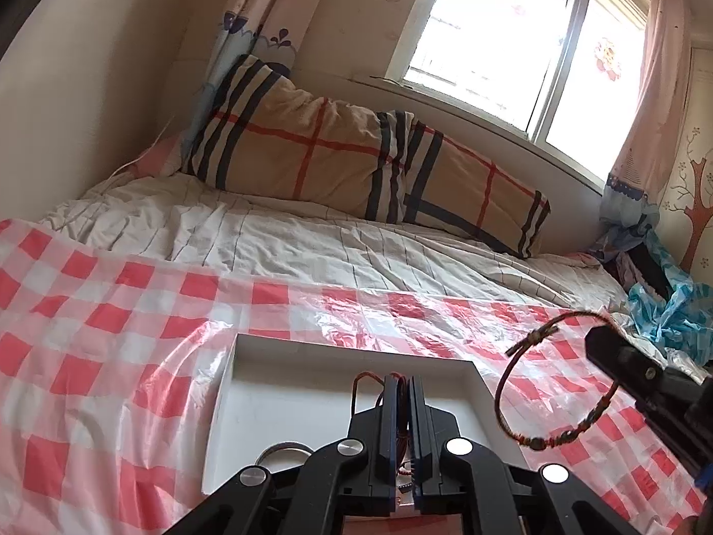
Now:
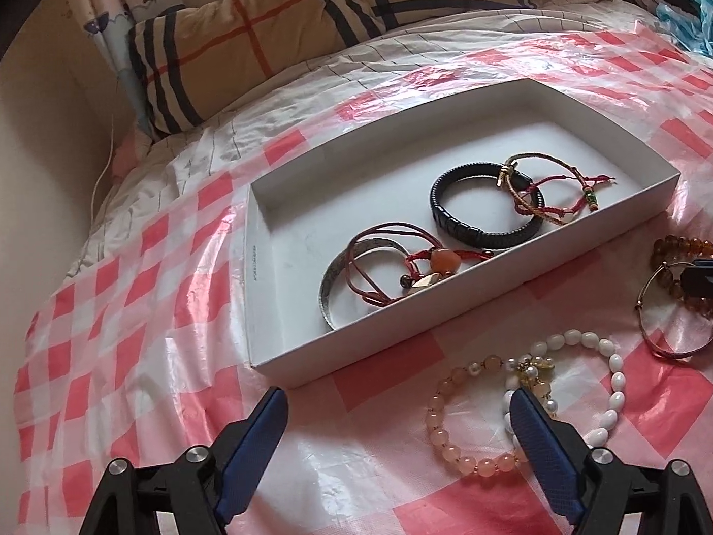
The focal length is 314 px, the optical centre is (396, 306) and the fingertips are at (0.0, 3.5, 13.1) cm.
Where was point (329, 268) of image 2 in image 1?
[267, 449]
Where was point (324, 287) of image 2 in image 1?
[259, 460]
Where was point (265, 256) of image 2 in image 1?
[224, 399]
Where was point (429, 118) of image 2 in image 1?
[384, 363]
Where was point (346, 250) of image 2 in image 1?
[283, 443]
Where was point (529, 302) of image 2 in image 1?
[384, 531]
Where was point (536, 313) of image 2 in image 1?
out of view
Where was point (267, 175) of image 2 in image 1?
[254, 337]
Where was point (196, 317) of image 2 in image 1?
[151, 405]
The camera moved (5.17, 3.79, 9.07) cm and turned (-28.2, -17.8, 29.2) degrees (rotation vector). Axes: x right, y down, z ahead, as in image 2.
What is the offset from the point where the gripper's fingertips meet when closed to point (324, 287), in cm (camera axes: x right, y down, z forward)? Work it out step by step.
Same point in image 1: (259, 460)
Lens distortion: too large to triangulate
Depth by eye ~ 18.5 cm
Right of the camera = (x - centre x) * depth / focal length = (324 - 396) * 18.5 / 314 = -4.2 cm
Down from the camera = (y - centre y) * depth / focal length = (287 - 306) * 18.5 / 314 = -1.1 cm
From the fingertips = (right, down, depth) - fingertips = (-4.2, -1.1, 18.5) - (0.0, 3.5, 13.1) = (-4.2, -4.6, 5.4) cm
If I closed now, would that point be between the fingertips? no
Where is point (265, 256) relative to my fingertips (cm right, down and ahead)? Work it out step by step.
Same point in image 1: (224, 399)
Lens distortion: large, but it mostly cancels out here
Without the rotation = (224, 399) rotated by (28.2, 17.8, -29.2) degrees = (359, 284)
Disparity in x = 359 - 265 = 94 px
Pixels from centre = 359 - 396 = -37 px
Depth = (focal length * move right - pixels from centre * move ahead) / disparity = (314 * 5.17 - (-37) * 9.07) / 94 = (1623.38 - (-335.59)) / 94 = 1958.97 / 94 = 20.8 cm
Right of the camera ~ -9.4 cm
Down from the camera ~ -3.6 cm
From the fingertips = (right, down, depth) - fingertips = (-9.4, -3.6, 20.8) - (0.0, 3.5, 13.1) = (-9.4, -7.1, 7.7) cm
If I closed now, would that point be between the fingertips? no
